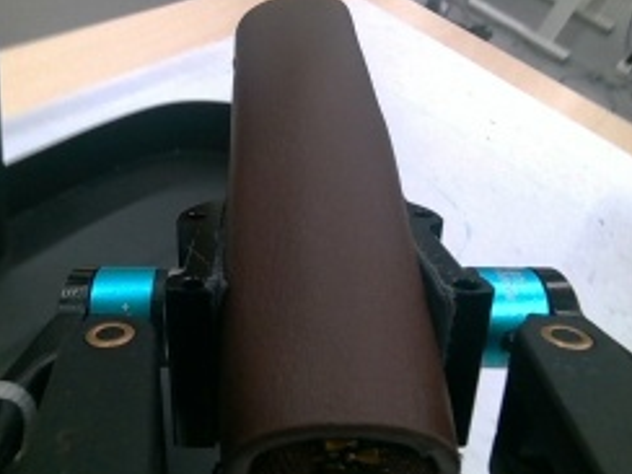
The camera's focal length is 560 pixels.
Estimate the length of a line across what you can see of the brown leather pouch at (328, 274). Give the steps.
True size ~ 3.0 cm
Edge pixels: (226, 278), (417, 271)
Size in pixels = sqrt((417 - 226)**2 + (278 - 271)**2) = 191 px
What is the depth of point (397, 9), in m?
0.52
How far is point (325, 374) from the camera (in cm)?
7.2
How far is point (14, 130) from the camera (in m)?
0.27
